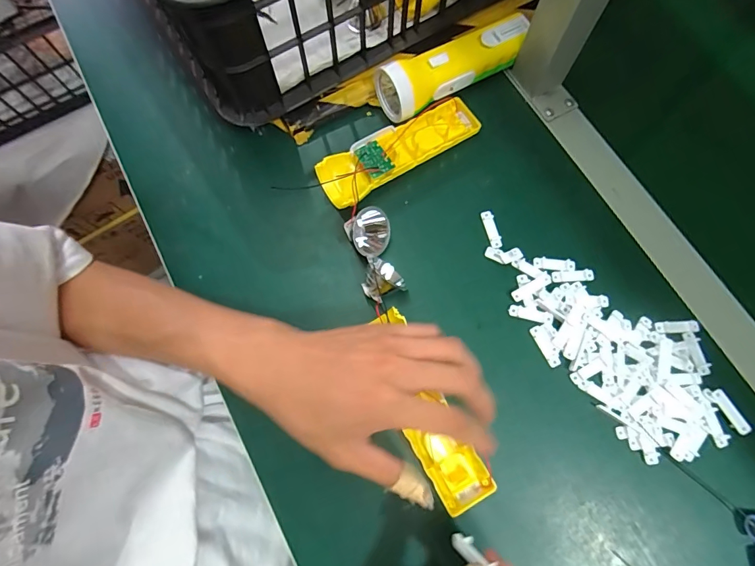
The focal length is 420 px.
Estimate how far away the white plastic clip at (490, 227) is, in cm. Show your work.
Edges: (485, 211), (498, 248)
Real size: about 3.8 cm
Apparent size = sqrt((498 - 485)^2 + (248 - 211)^2) = 39 px
Depth = focal length * real size / apparent size = 420 * 3.8 / 39 = 40.9 cm
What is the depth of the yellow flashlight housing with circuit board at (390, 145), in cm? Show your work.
Edges: (323, 190), (474, 114)
Real size: about 16.4 cm
Apparent size = sqrt((474 - 323)^2 + (190 - 114)^2) = 169 px
Depth = focal length * real size / apparent size = 420 * 16.4 / 169 = 40.8 cm
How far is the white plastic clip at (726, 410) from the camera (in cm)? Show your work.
Edges: (708, 389), (747, 435)
Real size: about 4.9 cm
Apparent size = sqrt((747 - 708)^2 + (435 - 389)^2) = 60 px
Depth = focal length * real size / apparent size = 420 * 4.9 / 60 = 34.3 cm
